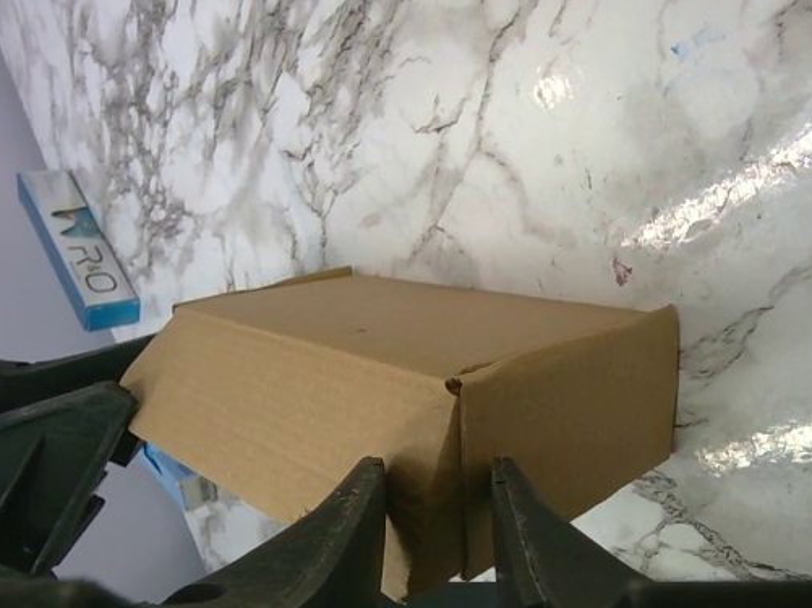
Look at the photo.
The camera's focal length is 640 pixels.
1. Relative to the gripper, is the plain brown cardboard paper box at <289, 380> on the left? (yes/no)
yes
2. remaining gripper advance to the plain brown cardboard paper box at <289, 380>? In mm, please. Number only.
38
